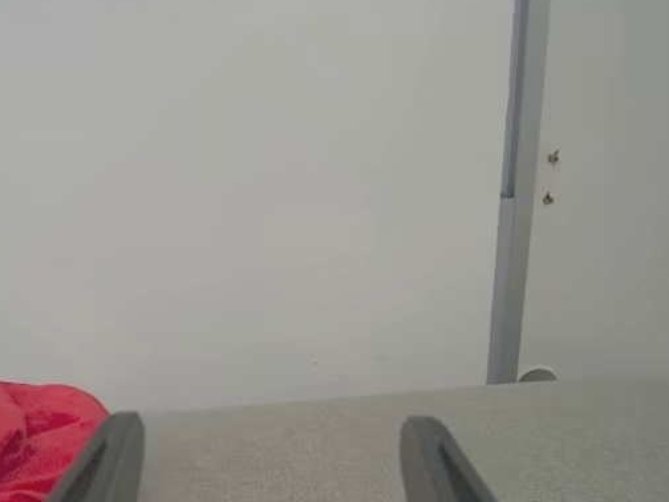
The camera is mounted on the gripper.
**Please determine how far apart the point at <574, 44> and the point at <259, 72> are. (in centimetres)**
28.3 centimeters

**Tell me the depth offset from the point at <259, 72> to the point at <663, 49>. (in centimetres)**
9.4 centimeters

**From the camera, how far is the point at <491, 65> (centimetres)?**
57.4 centimeters

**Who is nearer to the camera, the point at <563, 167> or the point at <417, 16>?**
the point at <417, 16>

